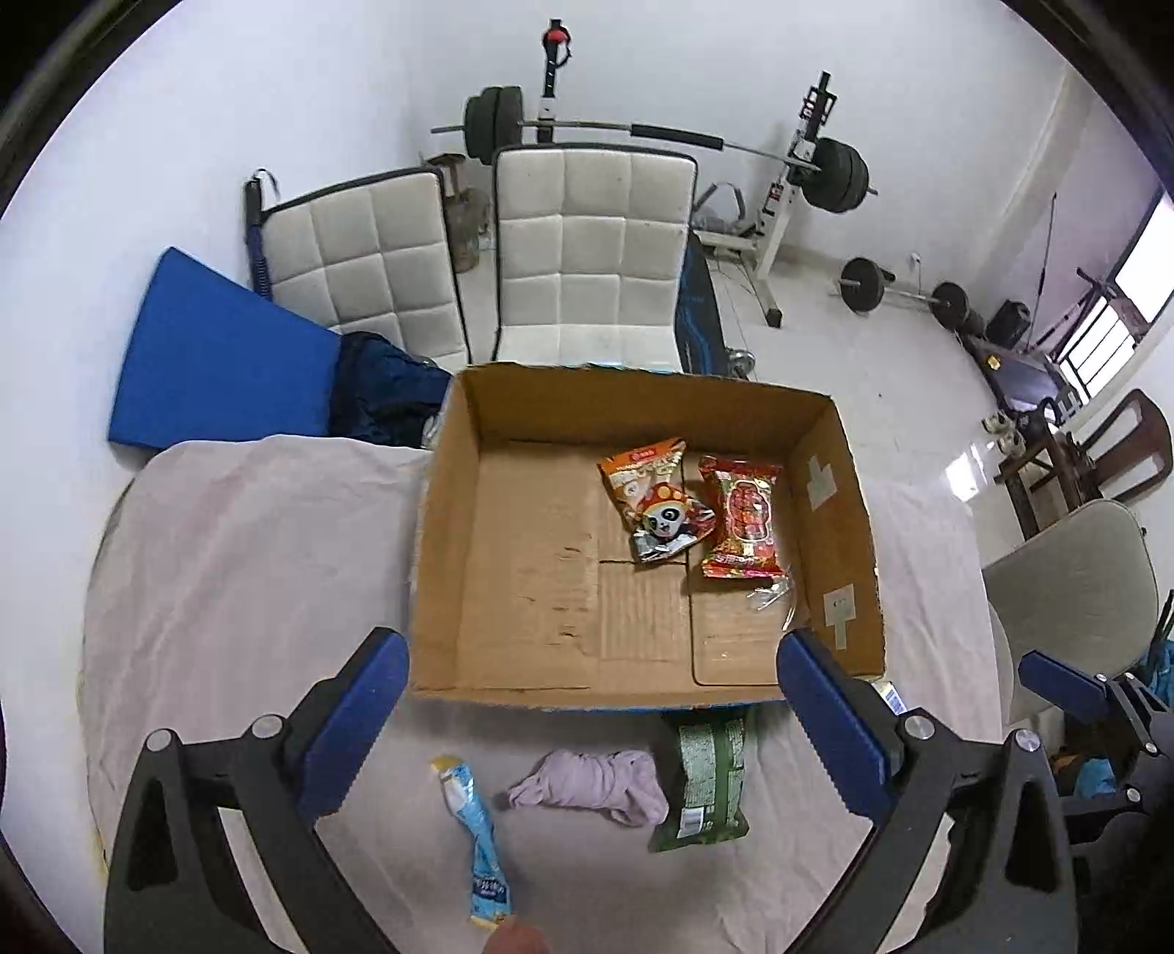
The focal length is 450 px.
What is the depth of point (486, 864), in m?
0.246
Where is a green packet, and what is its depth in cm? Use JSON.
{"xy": [711, 737], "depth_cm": 31.0}
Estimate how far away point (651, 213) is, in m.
0.757
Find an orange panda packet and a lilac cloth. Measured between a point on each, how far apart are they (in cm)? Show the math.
Orange panda packet: pixel (666, 521), depth ≈ 38.5 cm
Lilac cloth: pixel (617, 783), depth ≈ 29.1 cm
Gap across the image ≈ 20.4 cm
Depth gap = 38.5 − 29.1 = 9.4 cm
Total distance = √(gap across the image² + depth gap²) = √(20.4² + 9.4²) = 22.5 cm
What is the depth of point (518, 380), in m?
0.365
